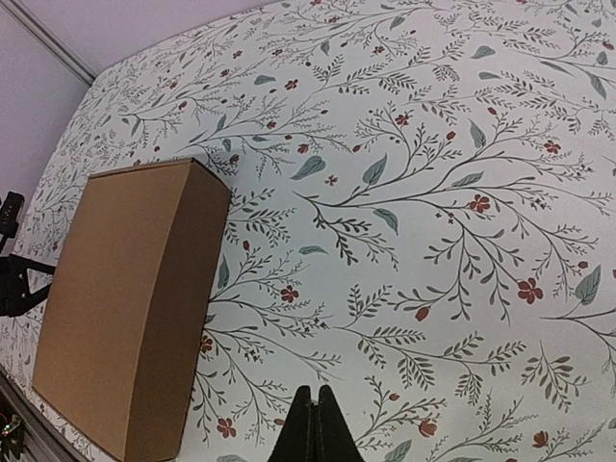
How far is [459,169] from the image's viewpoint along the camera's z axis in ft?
0.798

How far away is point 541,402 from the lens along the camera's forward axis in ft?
0.519

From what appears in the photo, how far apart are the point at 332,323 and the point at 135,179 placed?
22.5 cm

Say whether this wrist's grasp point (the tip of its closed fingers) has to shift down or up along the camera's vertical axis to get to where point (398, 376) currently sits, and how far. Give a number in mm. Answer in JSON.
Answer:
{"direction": "down", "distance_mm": 47}

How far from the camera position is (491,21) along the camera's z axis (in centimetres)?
29.4

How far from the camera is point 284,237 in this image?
275 mm

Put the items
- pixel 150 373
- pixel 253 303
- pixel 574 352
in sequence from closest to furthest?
pixel 574 352 < pixel 150 373 < pixel 253 303

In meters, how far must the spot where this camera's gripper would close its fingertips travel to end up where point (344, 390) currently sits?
0.133

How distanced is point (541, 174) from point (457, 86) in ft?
0.391

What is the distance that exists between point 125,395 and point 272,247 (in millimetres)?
170

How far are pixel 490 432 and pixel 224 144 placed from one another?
361mm

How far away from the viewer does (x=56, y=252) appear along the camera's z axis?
0.412m

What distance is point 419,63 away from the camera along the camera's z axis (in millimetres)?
301

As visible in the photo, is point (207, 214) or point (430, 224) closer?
point (430, 224)

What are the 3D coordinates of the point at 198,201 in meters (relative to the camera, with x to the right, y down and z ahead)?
(-0.094, -0.023, 0.269)

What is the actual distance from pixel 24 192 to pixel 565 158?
0.935 m

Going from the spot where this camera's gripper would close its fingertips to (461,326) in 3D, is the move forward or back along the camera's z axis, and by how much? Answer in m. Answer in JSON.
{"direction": "forward", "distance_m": 0.106}

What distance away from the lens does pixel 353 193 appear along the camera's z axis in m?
0.268

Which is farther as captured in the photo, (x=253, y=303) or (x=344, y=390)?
(x=253, y=303)

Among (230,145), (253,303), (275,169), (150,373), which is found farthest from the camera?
(230,145)

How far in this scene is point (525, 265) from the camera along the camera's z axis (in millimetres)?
198

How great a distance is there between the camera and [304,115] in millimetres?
323

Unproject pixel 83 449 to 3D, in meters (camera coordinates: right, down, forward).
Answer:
(-0.264, 0.257, 0.259)

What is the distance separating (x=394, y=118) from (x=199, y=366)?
0.280 meters

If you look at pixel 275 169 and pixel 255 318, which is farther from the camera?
pixel 275 169

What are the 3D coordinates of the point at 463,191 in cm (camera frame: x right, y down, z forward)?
(12.0, -3.0, 23.5)

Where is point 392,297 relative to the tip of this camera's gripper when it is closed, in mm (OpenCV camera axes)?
(58, -4, 132)
